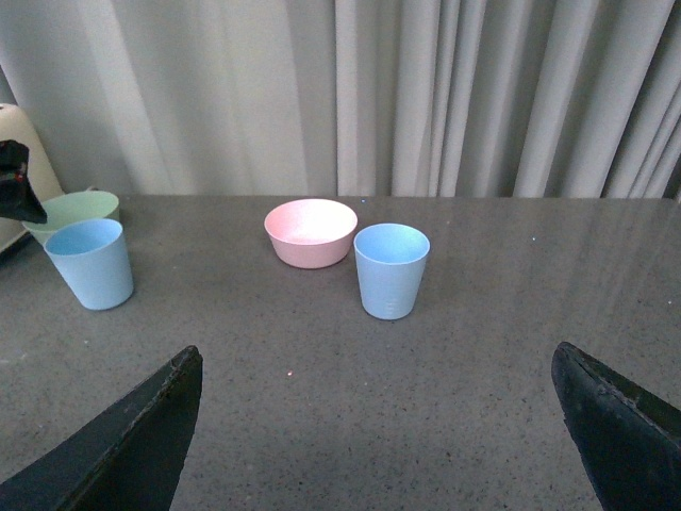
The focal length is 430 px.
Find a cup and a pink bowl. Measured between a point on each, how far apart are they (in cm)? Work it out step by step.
Cup: pixel (391, 250), depth ~ 47.5 cm
Pink bowl: pixel (311, 231), depth ~ 60.5 cm
Gap across the image ~ 10.3 cm
Depth gap = 60.5 - 47.5 = 13.0 cm
Straight-line distance = sqrt(gap across the image**2 + depth gap**2) = sqrt(10.3**2 + 13.0**2) = 16.6 cm
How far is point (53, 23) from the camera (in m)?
0.60
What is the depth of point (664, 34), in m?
0.56
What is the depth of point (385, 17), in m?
0.57
